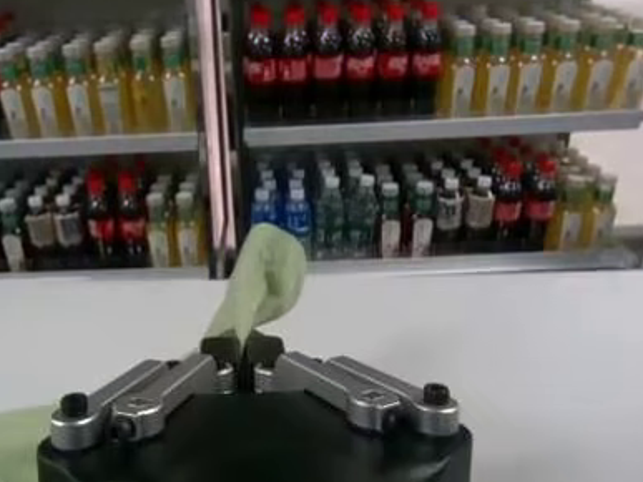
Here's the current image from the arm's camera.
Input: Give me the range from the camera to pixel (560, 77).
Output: approximately 1.199 meters
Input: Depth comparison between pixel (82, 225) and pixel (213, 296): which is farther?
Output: pixel (82, 225)
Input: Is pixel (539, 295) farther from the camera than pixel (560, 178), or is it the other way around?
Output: pixel (560, 178)
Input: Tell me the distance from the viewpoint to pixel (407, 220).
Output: approximately 1.301 meters
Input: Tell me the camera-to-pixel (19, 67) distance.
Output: approximately 1.124 meters
